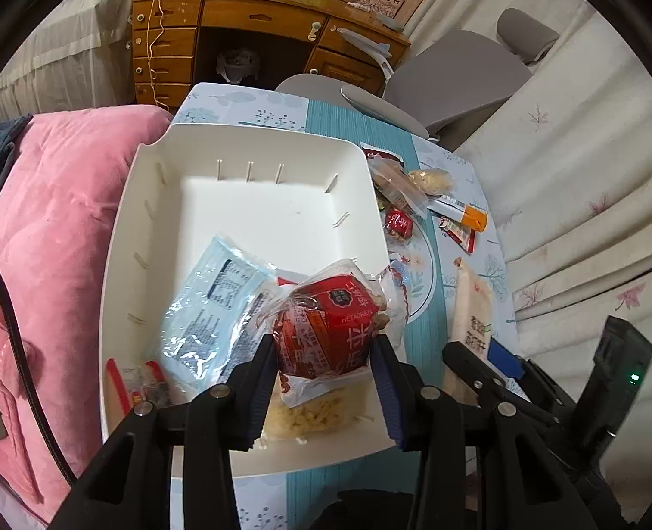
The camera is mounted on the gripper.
Between the red-edged packet seen at (137, 379) and the red snack packet seen at (327, 328), the one that lies farther from the camera is the red-edged packet.
The vector from the small red packet seen at (398, 222) to the pale blue packet seen at (211, 315) has a length of 25 cm.
The estimated depth of the small red packet seen at (398, 222) from the camera is 34 cm.
In this image, the depth of the white bin seen at (121, 259) is roughly 17 cm.
Relative to the camera, the orange-ended stick seen at (460, 210) sits at a depth of 40 cm.
The real-world distance between the red-edged packet seen at (137, 379) and the orange-ended stick seen at (460, 210) is approximately 48 cm.
